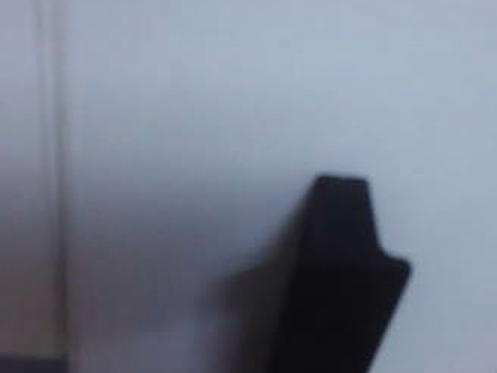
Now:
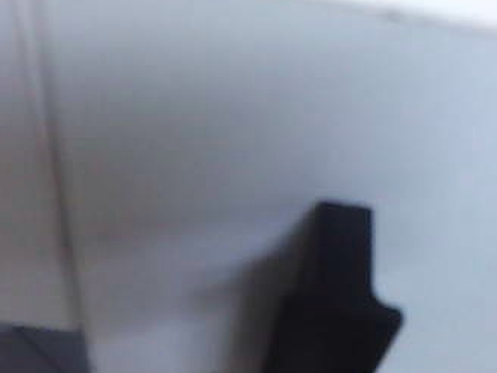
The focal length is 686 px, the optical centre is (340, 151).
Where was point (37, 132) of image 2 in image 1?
moved
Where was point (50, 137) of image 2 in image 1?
moved
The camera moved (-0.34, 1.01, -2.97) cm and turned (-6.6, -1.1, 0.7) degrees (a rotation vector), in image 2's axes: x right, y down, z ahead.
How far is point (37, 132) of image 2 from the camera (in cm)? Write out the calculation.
Same point in image 1: it moved, so can't triangulate
Estimated depth: about 6.9 cm
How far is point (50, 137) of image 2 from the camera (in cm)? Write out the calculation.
Same point in image 1: it moved, so can't triangulate
Estimated depth: about 6.9 cm
